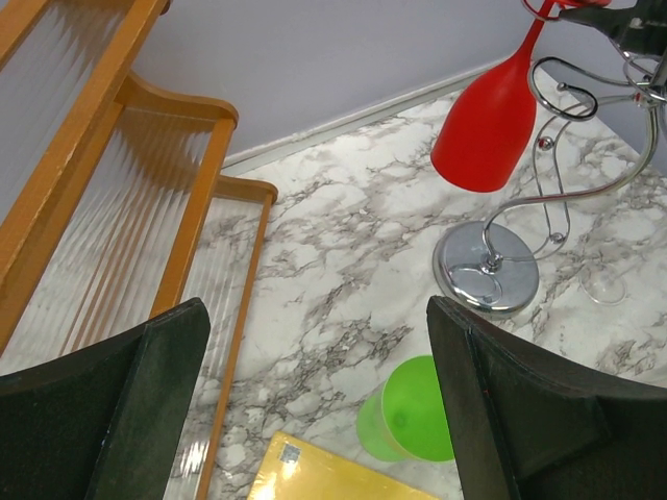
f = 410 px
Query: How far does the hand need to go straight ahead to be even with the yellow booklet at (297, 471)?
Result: 1.8 cm
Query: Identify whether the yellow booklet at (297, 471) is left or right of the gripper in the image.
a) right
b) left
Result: b
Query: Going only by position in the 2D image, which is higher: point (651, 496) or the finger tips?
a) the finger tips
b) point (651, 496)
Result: a
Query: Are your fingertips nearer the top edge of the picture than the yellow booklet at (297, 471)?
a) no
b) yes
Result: b
